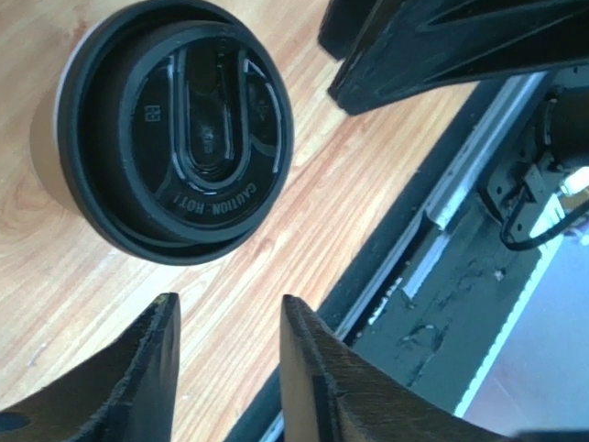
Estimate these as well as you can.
Q: hmm, the black plastic lid... left of my hand or right?
A: Left.
Q: Moving forward 20 cm along where it's aimed, does the hand stay short of the black plastic lid?
A: No.
